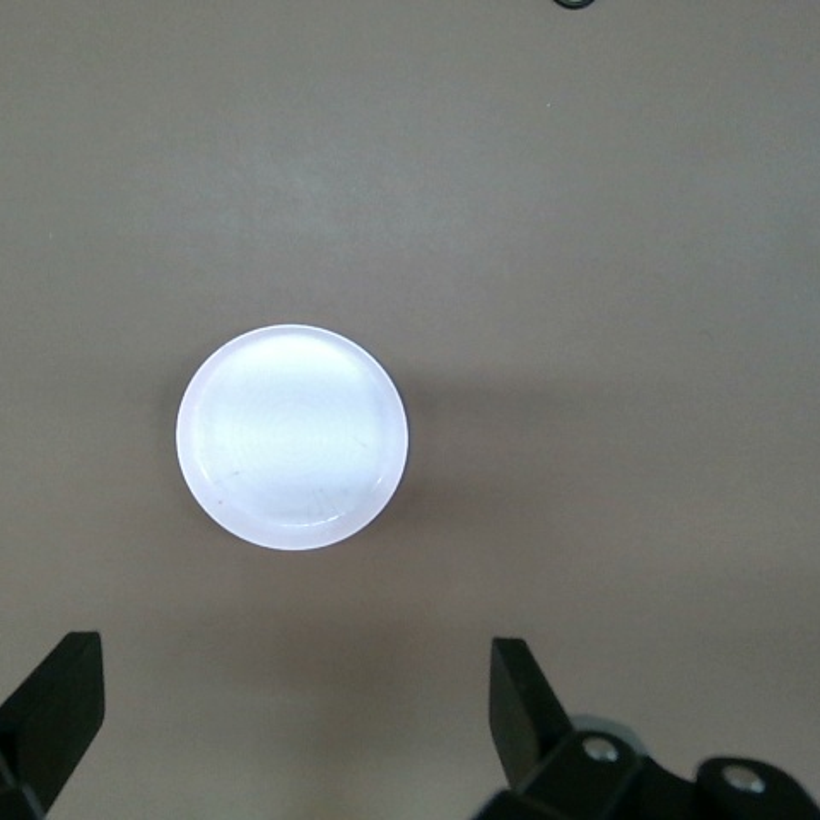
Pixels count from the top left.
0.079 meters wide hole, the round white plate pass or not
Write 1 for yes and 0 for no.
0
Estimate the distance between the camera and the round white plate. Answer in metres.
0.540 meters
